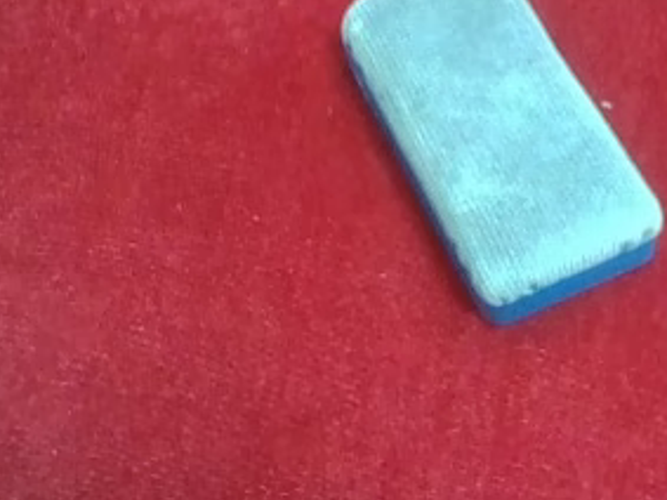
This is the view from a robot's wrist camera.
Prompt: Quick one: depth of pixel [199, 385], in inches? Format: JSON
Response: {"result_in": 15.5}

Prompt: Estimate the camera's range to pixel [20, 468]. Measure in inches. Format: JSON
Response: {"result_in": 15.3}

Prompt: i need the depth for pixel [439, 192]
Measure in inches. Format: JSON
Response: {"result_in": 15.2}

Prompt: Quick sanity check: pixel [60, 215] more than 8 inches out from the camera? Format: JSON
Response: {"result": true}

Prompt: In this picture, how far from the camera is pixel [628, 187], in inches? Format: JSON
Response: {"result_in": 14.8}

Prompt: Looking at this photo, what's the depth of pixel [448, 119], in inches? Format: JSON
Response: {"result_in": 15.5}

